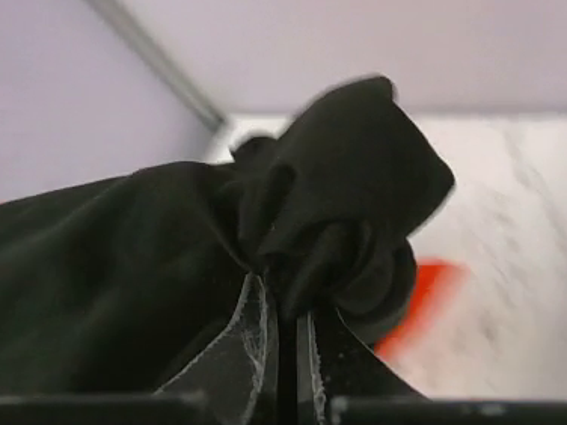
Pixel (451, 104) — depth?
75.9 cm
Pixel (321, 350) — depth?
9.4 cm
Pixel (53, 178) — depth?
82.5 cm
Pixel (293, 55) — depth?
80.3 cm
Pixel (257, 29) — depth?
78.3 cm
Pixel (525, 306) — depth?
59.8 cm
